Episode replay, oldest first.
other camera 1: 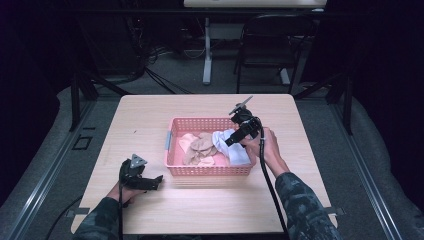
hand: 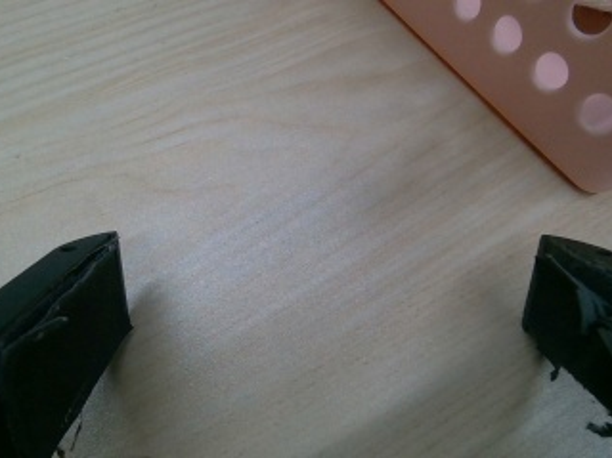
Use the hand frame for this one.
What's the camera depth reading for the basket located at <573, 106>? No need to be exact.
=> roughly 106 mm
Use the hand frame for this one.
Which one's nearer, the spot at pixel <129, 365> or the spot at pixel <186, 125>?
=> the spot at pixel <129, 365>
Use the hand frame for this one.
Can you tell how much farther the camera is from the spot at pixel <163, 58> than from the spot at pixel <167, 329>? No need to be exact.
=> roughly 39 mm
